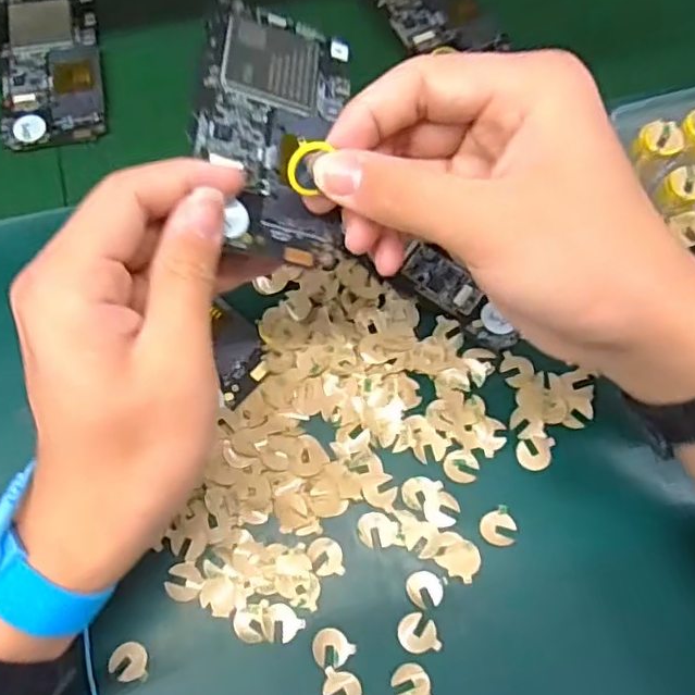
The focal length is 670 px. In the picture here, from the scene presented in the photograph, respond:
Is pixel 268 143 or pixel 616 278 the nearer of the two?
pixel 616 278

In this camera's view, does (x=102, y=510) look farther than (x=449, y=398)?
No

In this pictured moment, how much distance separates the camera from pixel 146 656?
29.7 centimetres

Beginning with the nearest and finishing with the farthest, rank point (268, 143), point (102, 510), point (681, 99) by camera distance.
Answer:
point (102, 510) < point (268, 143) < point (681, 99)

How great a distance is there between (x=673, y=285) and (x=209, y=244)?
0.529ft

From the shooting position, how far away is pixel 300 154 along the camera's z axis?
0.244 m

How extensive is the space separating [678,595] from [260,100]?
30.3 cm

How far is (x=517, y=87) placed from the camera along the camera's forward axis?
23.5 centimetres

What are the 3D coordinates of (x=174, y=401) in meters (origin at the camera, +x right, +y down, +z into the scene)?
(-0.059, 0.019, 0.222)

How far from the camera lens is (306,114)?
29.2 centimetres

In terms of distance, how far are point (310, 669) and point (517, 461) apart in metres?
0.146

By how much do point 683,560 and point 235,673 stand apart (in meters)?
0.226

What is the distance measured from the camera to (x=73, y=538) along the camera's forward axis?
0.718 ft

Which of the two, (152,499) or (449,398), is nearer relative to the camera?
(152,499)

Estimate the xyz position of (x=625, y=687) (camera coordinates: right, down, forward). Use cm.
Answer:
(12.8, 15.8, 31.1)

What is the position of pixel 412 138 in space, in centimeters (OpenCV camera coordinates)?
(2.4, -8.0, 26.7)

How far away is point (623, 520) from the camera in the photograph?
34.3 cm

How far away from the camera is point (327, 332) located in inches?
14.22

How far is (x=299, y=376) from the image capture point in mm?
350

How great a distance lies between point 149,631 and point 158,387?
15.0 cm

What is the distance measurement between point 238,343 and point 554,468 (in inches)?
6.94

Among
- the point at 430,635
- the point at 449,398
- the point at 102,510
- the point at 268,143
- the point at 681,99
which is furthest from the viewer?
the point at 681,99

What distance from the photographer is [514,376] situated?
364mm
